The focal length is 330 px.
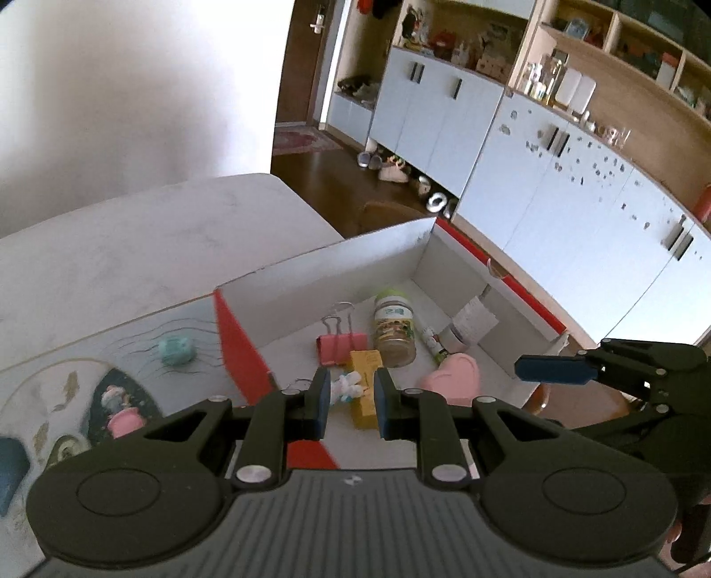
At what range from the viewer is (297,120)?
277.9 centimetres

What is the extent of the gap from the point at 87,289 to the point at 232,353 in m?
0.258

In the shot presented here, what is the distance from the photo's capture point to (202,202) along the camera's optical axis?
0.502 metres

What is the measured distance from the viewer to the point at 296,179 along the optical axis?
2.119m

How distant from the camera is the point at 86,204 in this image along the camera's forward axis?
0.907 metres

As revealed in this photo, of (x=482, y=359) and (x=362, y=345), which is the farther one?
(x=482, y=359)

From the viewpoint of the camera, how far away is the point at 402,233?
0.376m

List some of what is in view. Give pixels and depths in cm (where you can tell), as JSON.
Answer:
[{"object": "patterned mat", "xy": [53, 378]}, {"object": "pink figurine", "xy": [120, 414], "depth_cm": 22.9}, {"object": "grey table", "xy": [156, 231], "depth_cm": 43.2}]

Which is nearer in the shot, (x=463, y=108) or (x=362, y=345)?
(x=362, y=345)

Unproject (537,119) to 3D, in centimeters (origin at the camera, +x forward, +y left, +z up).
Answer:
(137.8, -97.2, 94.9)

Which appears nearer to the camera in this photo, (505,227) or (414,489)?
(414,489)

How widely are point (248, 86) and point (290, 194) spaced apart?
2.608ft

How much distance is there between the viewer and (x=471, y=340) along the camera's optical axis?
35.5 cm

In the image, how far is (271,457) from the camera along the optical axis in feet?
0.219

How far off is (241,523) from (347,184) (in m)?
2.318

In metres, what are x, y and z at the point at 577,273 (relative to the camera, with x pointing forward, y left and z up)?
(1.505, -1.212, 0.144)

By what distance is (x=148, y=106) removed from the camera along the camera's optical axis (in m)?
0.834

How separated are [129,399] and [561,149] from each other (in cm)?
188.4
